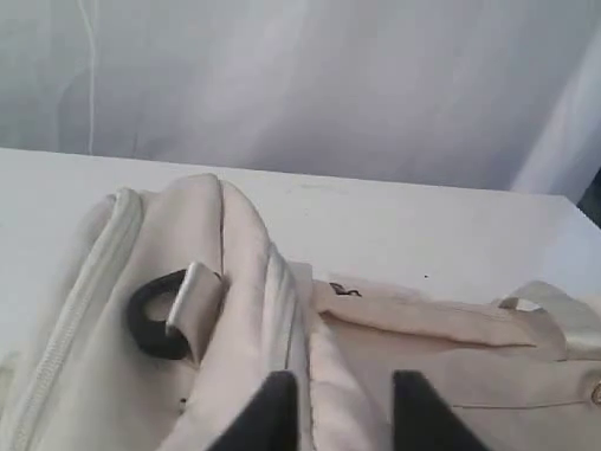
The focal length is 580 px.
**Question:** Supposing the image were spun a quarter turn twice, would the zipper at (x=120, y=245) lie to the left or right of the cream webbing strap at (x=593, y=349)?
(1) right
(2) left
**Answer:** (1)

**Question:** After applying np.flipud to the image, which would appear lower, the cream webbing strap at (x=593, y=349) or the zipper at (x=120, y=245)?
(1) the zipper
(2) the cream webbing strap
**Answer:** (1)

**Question:** Once the image is turned upside down by a half-turn rotation, is the cream webbing strap at (x=593, y=349) on the left or right of the zipper at (x=120, y=245)?
(1) left
(2) right
**Answer:** (1)

